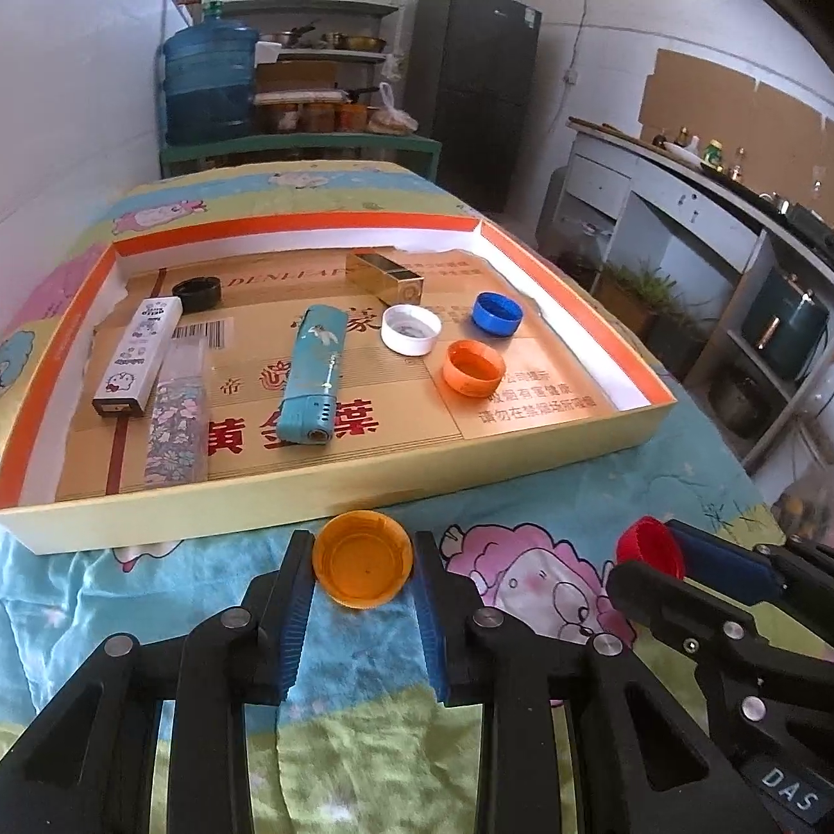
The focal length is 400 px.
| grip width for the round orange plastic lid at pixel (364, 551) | 1.2 in |
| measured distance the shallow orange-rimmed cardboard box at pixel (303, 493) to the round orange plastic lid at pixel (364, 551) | 1.0 in |
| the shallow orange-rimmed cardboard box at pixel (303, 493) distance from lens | 4.7 in |
